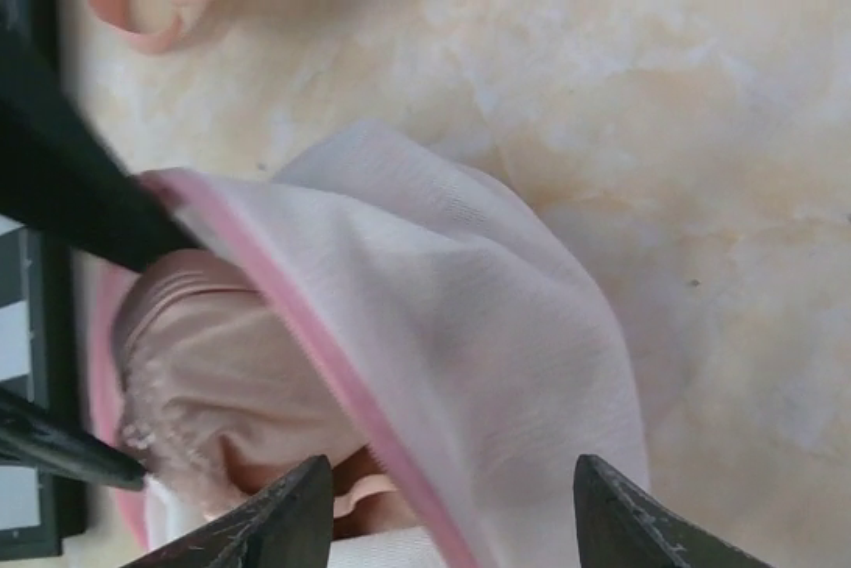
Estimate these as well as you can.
the laundry bag located at (440, 309) distance from viewpoint: 15.3 centimetres.
side shift to align with the laundry bag located at (440, 309): Left by 0.3 centimetres.
